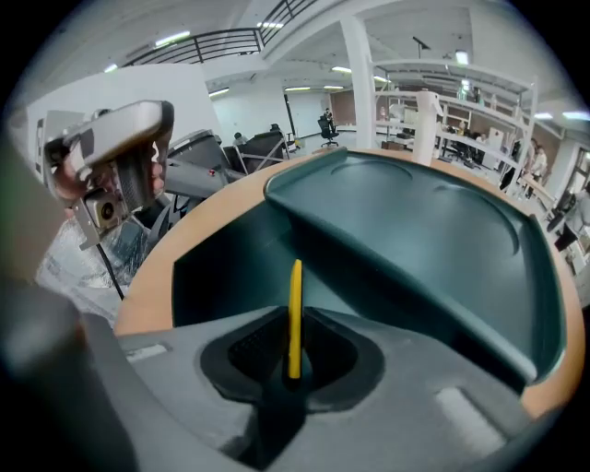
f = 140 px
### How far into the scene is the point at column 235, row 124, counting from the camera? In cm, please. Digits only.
321.1

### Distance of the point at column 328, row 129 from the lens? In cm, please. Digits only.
427.3

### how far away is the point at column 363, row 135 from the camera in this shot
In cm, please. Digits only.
169.8

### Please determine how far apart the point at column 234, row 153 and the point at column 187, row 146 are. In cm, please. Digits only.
40.1

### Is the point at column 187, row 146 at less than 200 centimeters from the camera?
Yes

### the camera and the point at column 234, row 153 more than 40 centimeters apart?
Yes

